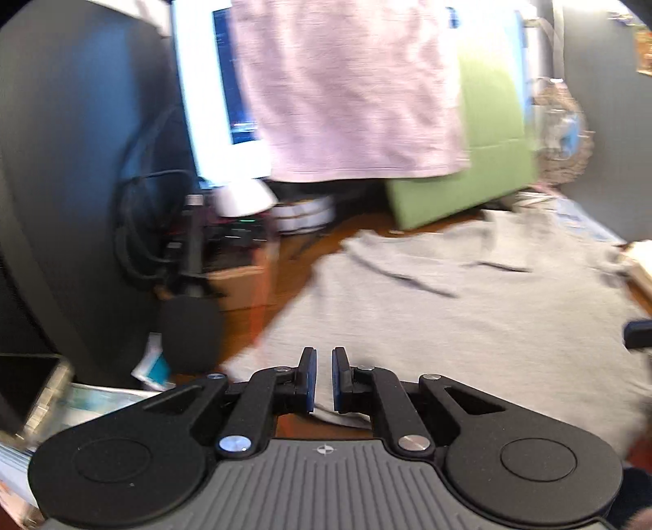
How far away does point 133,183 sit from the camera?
272mm

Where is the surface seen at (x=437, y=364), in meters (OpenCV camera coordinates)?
(0.096, 0.070, 0.244)

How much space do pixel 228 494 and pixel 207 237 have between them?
1.070 ft

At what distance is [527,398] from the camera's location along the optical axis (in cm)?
19.4

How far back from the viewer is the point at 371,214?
0.528 metres

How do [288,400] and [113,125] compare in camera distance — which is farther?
[113,125]

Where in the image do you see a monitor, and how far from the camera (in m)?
(212, 114), 0.355 m

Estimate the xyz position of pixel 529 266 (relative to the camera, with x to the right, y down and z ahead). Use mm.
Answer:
(264, -22, 329)

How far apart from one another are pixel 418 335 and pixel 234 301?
20.4 centimetres

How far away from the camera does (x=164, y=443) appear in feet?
0.180

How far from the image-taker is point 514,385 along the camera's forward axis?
8.19 inches

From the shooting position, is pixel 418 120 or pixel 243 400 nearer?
pixel 243 400

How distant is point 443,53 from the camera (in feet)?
1.078

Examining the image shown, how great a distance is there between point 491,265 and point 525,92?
37.8 cm

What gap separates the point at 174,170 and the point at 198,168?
0.186 feet

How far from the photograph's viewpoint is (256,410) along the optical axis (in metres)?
0.072

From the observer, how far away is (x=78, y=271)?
186 mm

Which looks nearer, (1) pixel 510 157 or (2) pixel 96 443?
(2) pixel 96 443
